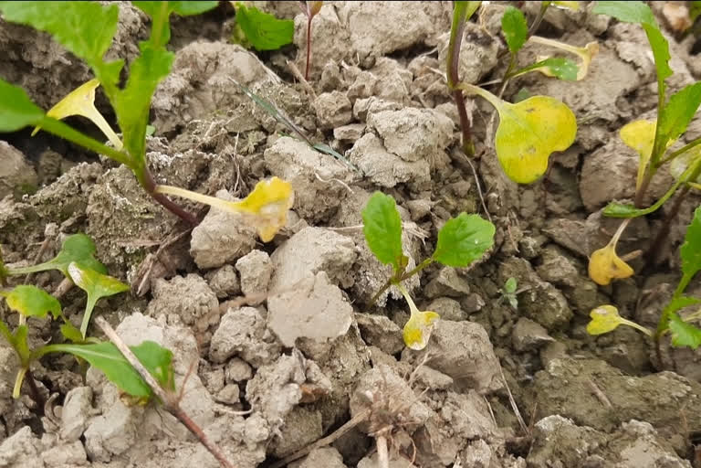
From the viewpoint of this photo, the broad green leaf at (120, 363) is 24.3 cm away.
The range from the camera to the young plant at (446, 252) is 27.1 cm.
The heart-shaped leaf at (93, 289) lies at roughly 26.7 cm from the camera.
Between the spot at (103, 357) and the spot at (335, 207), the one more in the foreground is the spot at (103, 357).
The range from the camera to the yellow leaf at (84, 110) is 28.3 cm.
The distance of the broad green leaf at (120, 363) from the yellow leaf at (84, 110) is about 8.8 cm.
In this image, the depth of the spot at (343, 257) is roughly 26.9 cm.
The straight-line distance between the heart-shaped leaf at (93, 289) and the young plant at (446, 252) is 10.8 cm.
